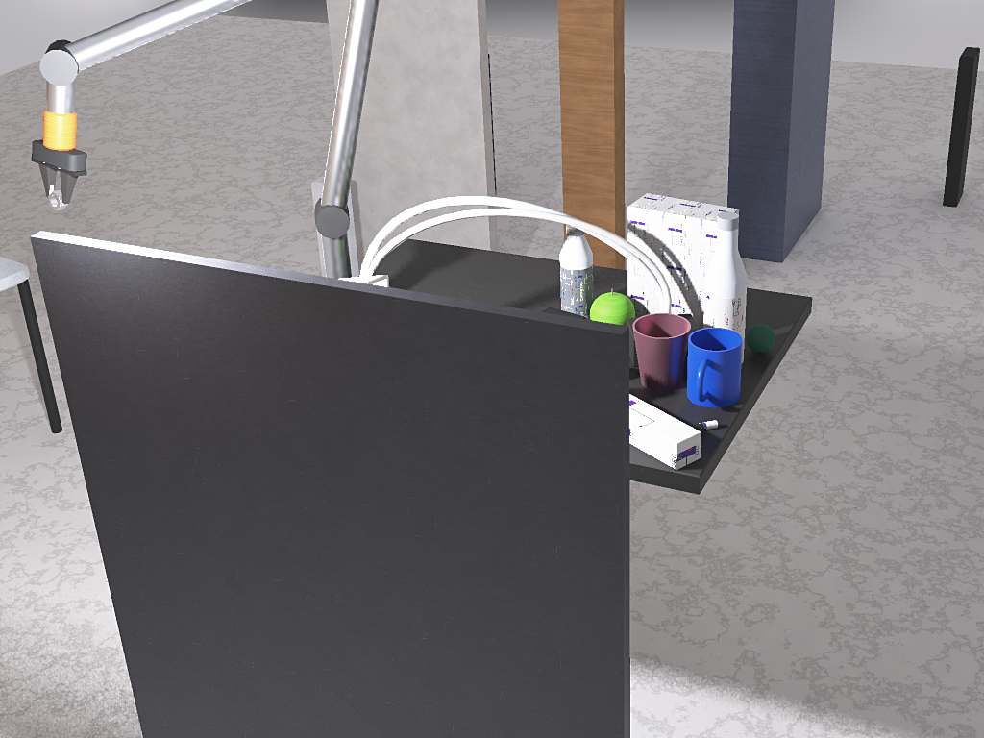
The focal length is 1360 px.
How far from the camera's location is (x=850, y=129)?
17.493 ft

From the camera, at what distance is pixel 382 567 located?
165.2cm

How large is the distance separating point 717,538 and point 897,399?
78.9 centimetres

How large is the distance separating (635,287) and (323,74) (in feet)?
15.064

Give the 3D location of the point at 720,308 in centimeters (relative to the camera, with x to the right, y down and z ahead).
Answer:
(33.1, -8.7, 196.4)

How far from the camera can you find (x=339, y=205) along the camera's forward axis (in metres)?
2.066

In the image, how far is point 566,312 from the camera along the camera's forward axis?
214.9 cm

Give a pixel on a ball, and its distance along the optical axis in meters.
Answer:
(760, 338), 2.021 meters

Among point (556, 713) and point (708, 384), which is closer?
point (556, 713)

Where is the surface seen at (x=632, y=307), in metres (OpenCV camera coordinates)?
(0.218, -0.095, 2.101)

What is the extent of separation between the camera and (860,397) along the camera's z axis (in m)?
3.473

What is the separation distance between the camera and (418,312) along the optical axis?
1451 mm

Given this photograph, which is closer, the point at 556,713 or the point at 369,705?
the point at 556,713

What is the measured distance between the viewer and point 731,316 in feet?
6.455

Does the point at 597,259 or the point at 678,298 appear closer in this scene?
the point at 678,298

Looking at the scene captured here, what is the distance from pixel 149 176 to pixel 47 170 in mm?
3343

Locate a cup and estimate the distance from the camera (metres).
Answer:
(661, 350), 1.915 metres

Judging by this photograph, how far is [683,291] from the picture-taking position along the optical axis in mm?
2070

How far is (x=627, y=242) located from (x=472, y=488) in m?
0.614
